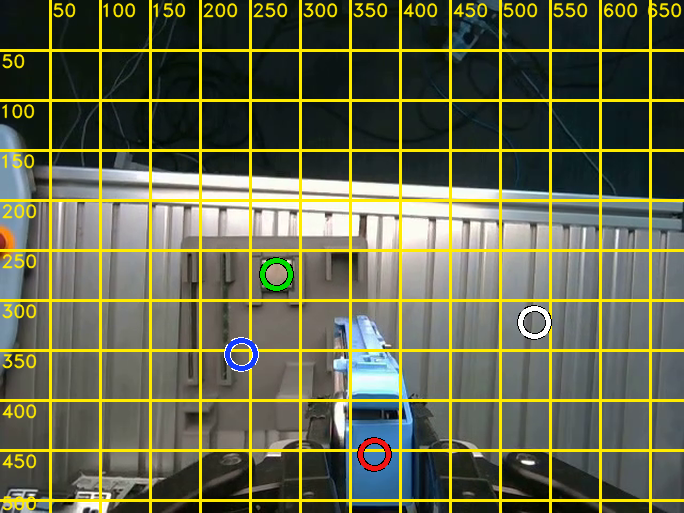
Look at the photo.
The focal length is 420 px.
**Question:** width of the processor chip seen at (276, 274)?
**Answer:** 3.4 cm

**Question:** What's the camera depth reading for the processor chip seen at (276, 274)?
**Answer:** 46.0 cm

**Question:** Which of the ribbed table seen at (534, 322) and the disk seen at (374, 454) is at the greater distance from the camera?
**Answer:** the ribbed table

